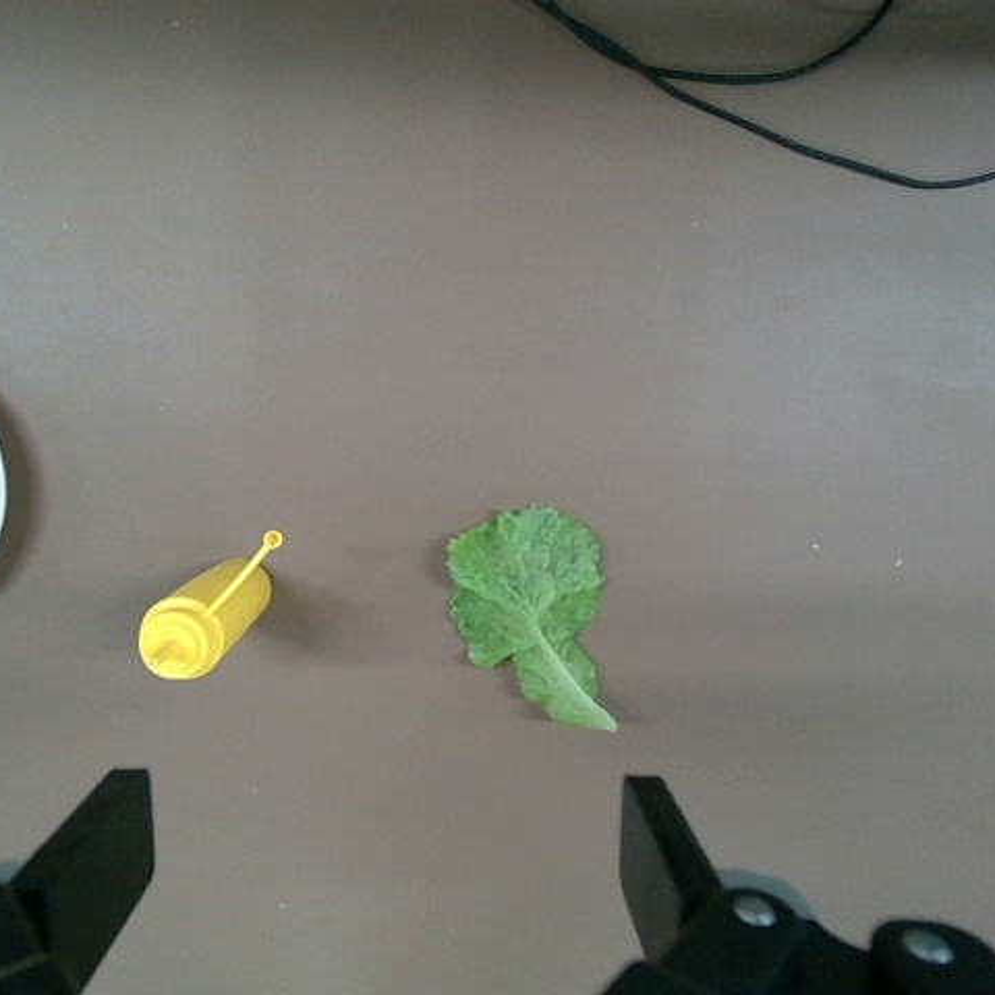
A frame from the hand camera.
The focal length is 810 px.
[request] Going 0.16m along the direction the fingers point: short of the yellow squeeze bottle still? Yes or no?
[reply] Yes
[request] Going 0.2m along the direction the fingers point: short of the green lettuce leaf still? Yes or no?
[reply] Yes
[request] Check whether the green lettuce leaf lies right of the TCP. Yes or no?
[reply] Yes
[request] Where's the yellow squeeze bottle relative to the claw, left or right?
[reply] Left
